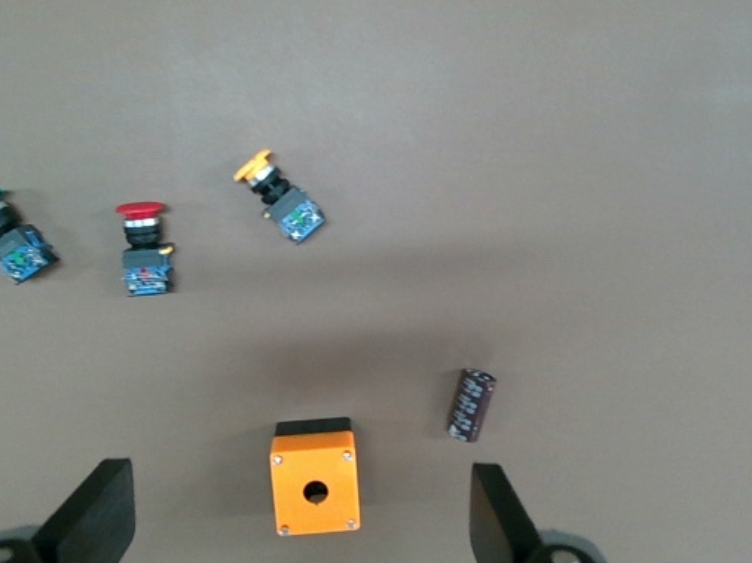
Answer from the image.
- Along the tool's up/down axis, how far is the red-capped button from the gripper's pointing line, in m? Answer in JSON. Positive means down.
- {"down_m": -0.071}
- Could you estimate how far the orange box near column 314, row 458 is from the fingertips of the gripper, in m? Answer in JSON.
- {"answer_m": 0.340}
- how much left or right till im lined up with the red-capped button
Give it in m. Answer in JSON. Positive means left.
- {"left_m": 0.158}
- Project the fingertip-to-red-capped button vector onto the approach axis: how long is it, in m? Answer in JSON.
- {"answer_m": 0.325}
